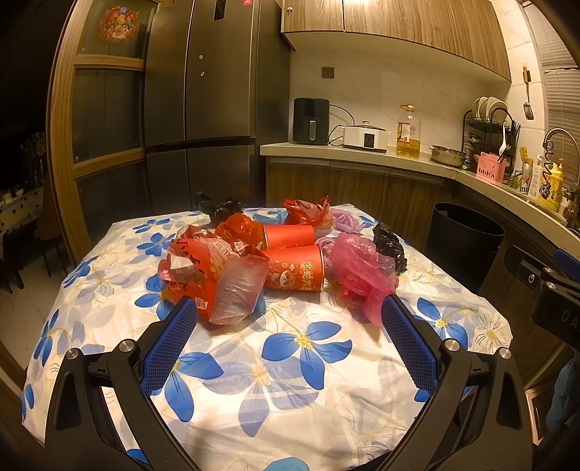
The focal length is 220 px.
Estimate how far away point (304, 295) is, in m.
0.305
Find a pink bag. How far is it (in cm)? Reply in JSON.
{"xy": [365, 274], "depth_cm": 25.8}
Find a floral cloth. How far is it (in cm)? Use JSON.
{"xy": [303, 386], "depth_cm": 18.2}
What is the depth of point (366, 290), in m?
0.268
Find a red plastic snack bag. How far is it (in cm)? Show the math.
Position in the image: (317, 215)
Edges: (287, 214), (331, 211)
Size in the image = sqrt((331 - 287)^2 + (214 - 211)^2) = 44 px
True size: about 8.4 cm
Depth = focal length * true size / size in the image = 220 * 8.4 / 44 = 42.0 cm
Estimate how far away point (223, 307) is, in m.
0.227
